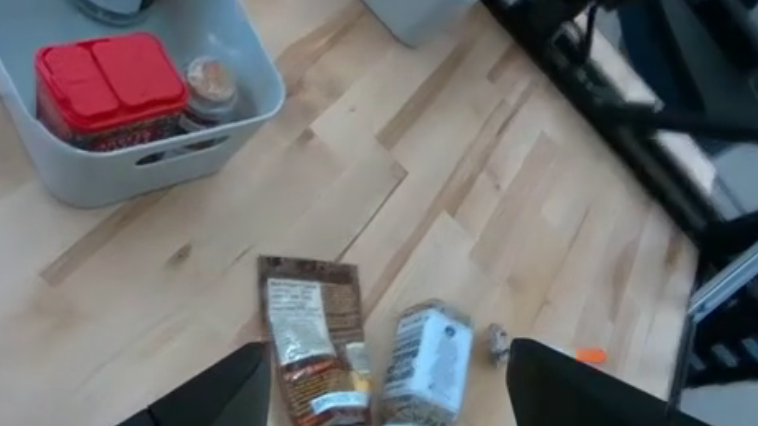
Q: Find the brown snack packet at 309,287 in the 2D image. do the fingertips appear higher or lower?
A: In the 2D image, the fingertips appear lower than the brown snack packet at 309,287.
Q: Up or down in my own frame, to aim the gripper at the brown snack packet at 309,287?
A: You'd move down.
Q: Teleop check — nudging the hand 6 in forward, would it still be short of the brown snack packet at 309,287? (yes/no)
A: yes
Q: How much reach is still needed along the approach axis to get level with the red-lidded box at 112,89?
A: Roughly 17.9 cm.
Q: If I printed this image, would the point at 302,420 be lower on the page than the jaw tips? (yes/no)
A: Yes.
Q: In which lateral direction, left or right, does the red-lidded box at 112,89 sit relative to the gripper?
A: That's left.
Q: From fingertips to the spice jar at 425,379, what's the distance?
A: 25.2 cm from the fingertips.
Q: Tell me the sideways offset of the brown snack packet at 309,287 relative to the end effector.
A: It comes to 3.6 cm left.
